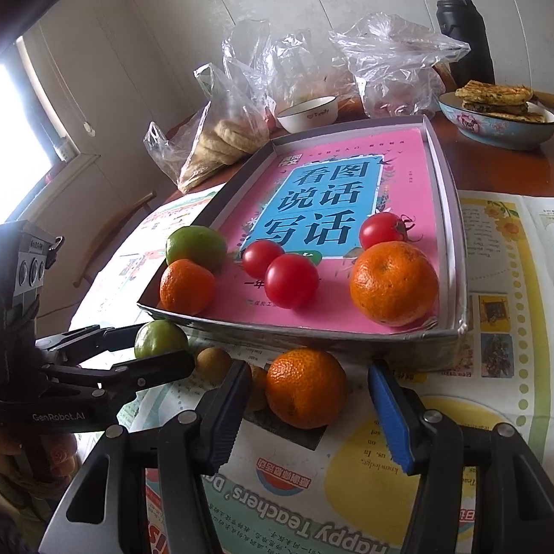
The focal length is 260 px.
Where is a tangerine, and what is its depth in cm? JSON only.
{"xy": [393, 281], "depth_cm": 10.7}
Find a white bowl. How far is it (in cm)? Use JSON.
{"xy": [317, 112], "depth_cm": 35.3}
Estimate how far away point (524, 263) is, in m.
0.133
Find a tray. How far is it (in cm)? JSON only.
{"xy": [308, 191], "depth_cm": 24.9}
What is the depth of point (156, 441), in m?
0.066
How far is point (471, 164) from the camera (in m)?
0.218
